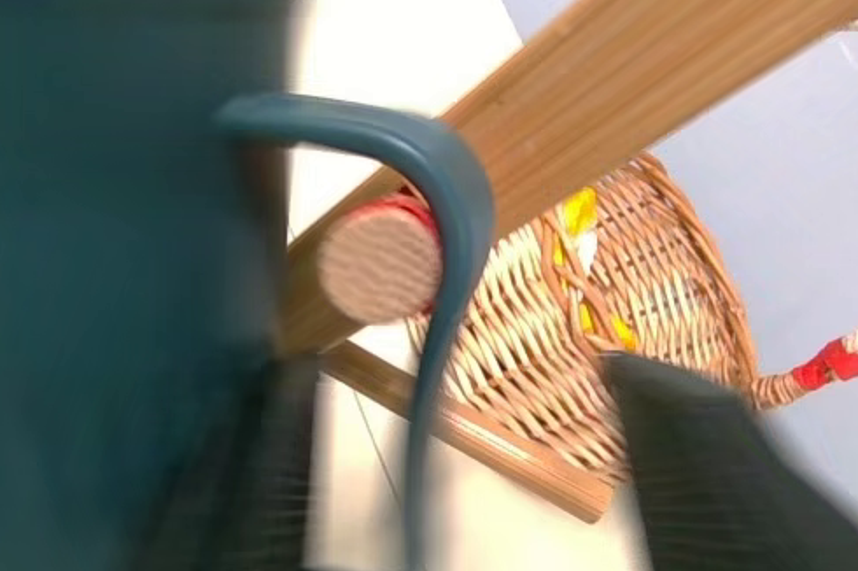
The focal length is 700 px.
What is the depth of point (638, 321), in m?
0.38
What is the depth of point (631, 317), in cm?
37.7
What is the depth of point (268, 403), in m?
0.08
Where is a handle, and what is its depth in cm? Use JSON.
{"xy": [464, 221], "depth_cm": 7.9}
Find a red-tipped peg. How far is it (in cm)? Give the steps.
Location: (379, 261)
Edge pixels: (317, 282), (439, 242)
Apparent span = √((439 - 317)² + (282 - 242)²) = 128 px
Real span ≈ 1.6 cm
Distance = focal length × real span / apparent span = 700 × 1.6 / 128 = 8.8 cm
